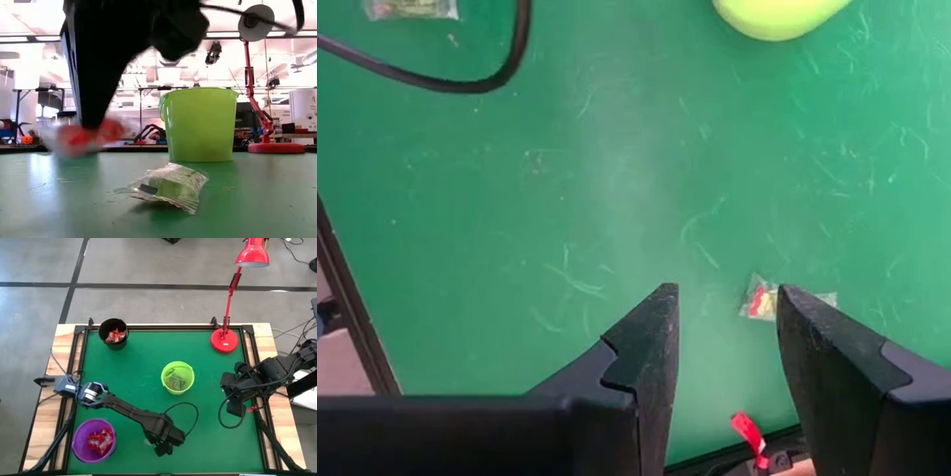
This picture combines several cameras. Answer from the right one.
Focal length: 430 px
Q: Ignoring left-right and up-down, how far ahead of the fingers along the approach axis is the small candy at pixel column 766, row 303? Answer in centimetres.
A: roughly 21.1cm
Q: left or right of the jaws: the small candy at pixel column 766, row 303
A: right
